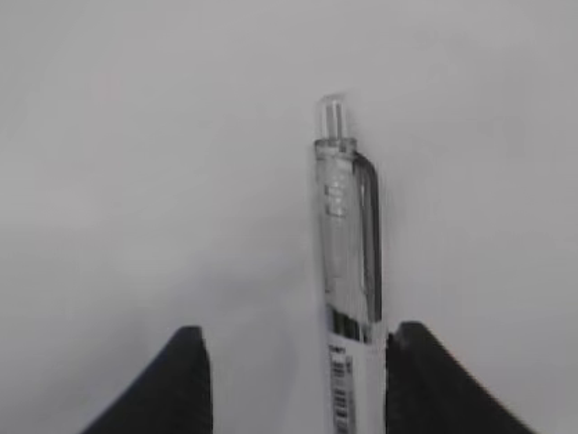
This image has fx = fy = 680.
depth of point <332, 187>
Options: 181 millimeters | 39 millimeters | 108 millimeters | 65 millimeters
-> 181 millimeters
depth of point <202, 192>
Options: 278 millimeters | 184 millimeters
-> 184 millimeters
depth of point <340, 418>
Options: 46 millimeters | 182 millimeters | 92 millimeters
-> 182 millimeters
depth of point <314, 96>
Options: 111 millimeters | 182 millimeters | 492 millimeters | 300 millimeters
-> 182 millimeters
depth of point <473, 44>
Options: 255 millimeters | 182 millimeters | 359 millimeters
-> 182 millimeters
